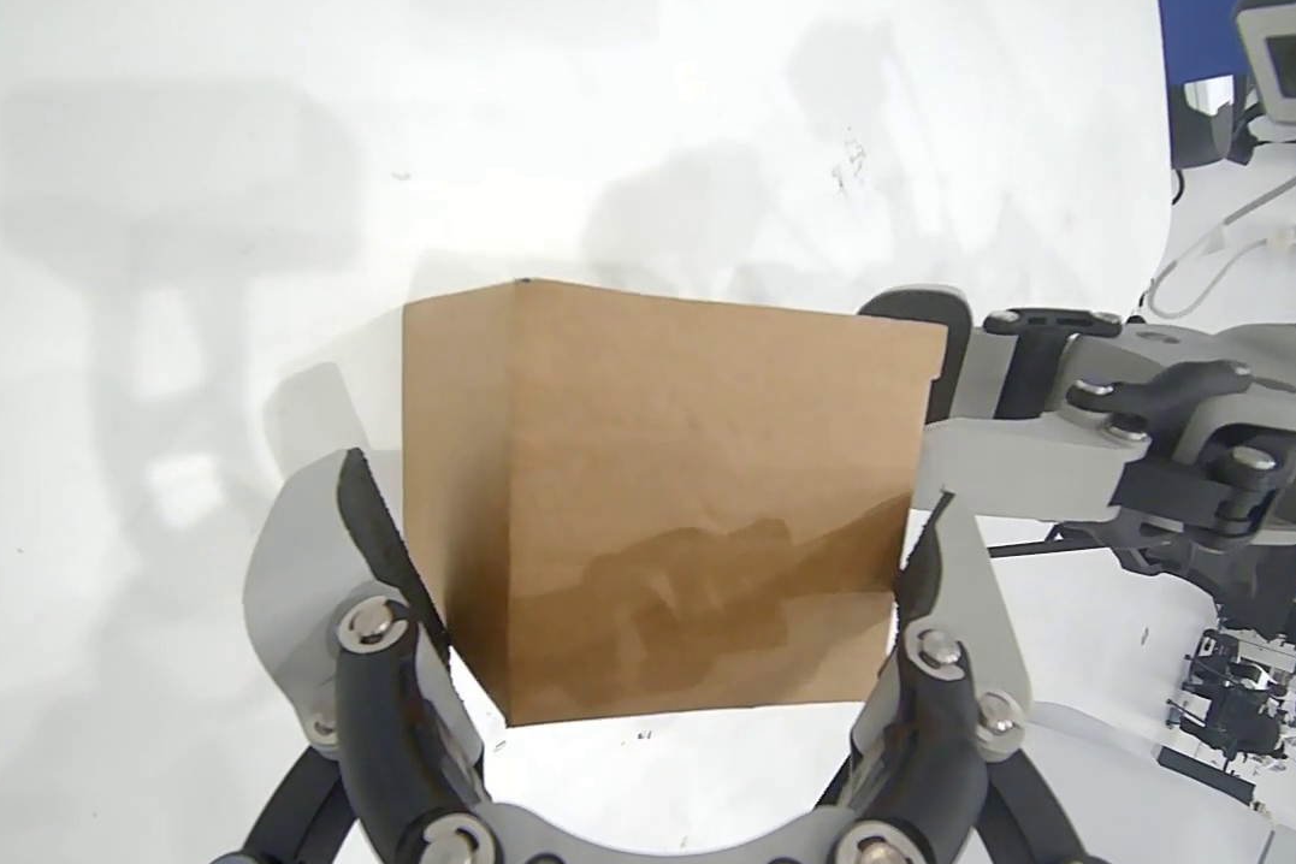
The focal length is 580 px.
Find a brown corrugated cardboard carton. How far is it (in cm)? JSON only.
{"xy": [660, 502], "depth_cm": 10.2}
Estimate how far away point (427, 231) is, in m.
0.15
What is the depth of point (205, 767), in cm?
14.7
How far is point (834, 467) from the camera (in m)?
0.11
